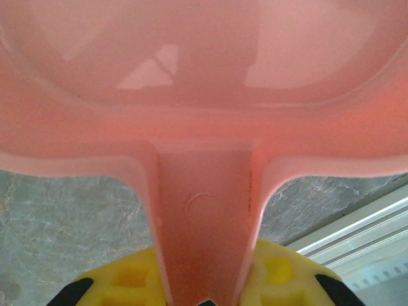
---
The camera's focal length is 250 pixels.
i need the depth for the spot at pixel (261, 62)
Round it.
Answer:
7 cm.
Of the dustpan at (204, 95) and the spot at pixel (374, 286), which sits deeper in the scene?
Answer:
The spot at pixel (374, 286).
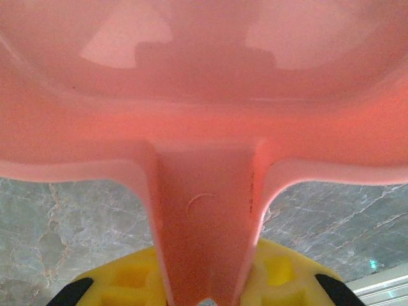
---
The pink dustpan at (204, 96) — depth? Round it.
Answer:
8 cm.
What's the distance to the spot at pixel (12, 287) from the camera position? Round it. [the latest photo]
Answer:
20 cm.
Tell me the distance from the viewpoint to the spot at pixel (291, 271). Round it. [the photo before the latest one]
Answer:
7 cm.
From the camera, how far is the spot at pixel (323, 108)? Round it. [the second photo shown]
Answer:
8 cm.
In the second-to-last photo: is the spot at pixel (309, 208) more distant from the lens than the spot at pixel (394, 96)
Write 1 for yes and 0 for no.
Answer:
1
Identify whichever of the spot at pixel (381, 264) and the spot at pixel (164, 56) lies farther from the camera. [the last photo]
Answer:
The spot at pixel (381, 264).
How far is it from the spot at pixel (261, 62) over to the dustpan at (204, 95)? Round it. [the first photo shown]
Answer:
2 cm.
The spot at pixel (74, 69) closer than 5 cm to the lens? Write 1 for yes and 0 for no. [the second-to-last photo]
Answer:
0
